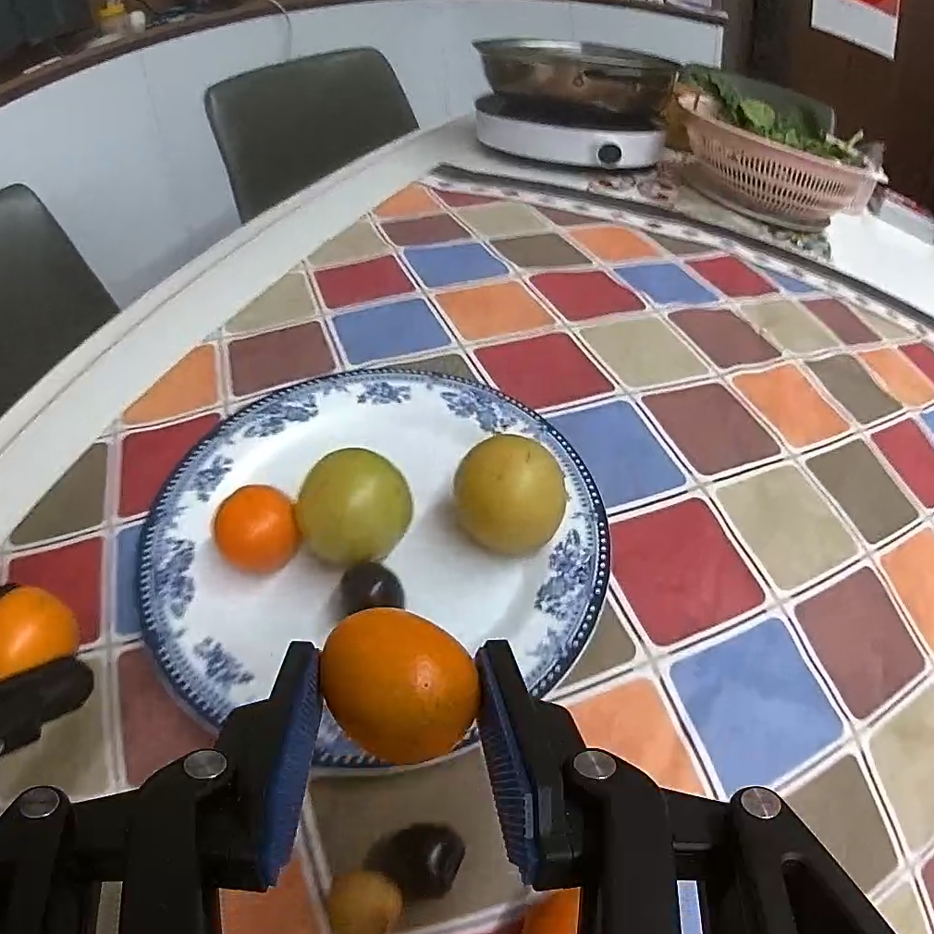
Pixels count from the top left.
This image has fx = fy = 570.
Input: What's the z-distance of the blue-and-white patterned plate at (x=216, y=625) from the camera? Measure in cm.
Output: The blue-and-white patterned plate at (x=216, y=625) sits about 23.5 cm away.
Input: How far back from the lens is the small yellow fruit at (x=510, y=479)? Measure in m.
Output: 0.223 m.
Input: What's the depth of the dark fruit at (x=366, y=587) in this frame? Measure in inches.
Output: About 8.7 in from the camera.
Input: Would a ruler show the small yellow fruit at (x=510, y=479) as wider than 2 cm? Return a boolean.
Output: true
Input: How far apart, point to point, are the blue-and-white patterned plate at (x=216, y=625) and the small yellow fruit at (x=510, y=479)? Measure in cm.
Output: That's roughly 13.8 cm.
